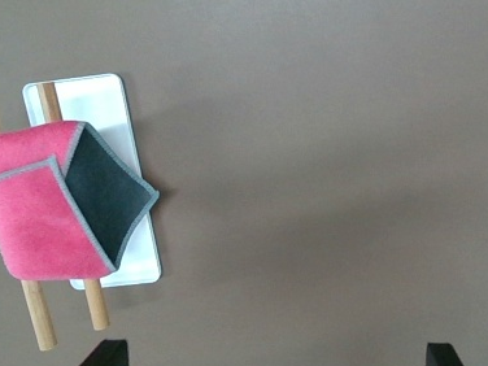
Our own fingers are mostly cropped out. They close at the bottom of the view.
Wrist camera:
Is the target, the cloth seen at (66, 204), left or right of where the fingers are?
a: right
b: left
b: left
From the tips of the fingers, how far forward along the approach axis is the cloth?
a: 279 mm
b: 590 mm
a: 279 mm
